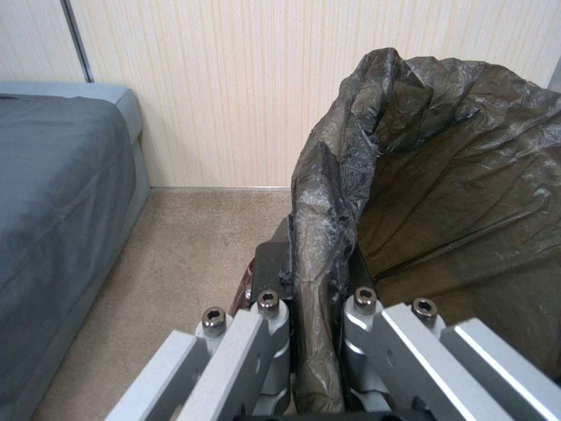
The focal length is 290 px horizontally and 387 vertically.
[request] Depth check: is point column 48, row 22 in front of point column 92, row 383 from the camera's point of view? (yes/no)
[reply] No.
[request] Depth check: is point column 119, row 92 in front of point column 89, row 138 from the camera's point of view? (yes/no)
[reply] No.
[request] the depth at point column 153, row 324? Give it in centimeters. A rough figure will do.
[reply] Approximately 68 centimetres.
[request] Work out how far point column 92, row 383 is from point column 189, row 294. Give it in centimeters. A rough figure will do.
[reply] Approximately 24 centimetres.
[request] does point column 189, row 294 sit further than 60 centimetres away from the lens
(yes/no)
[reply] Yes.
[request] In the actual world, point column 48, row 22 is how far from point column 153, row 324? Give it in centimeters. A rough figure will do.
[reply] Approximately 62 centimetres.
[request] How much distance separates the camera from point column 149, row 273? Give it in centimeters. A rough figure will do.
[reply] Approximately 78 centimetres.
